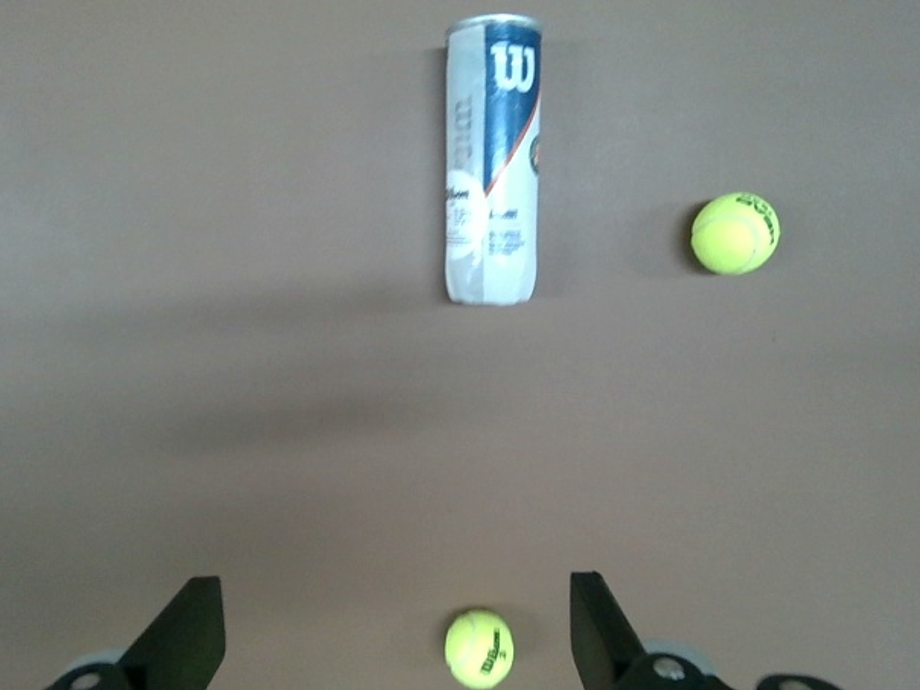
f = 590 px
Question: Are the gripper fingertips closer than 30 cm to the can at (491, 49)?
Answer: No

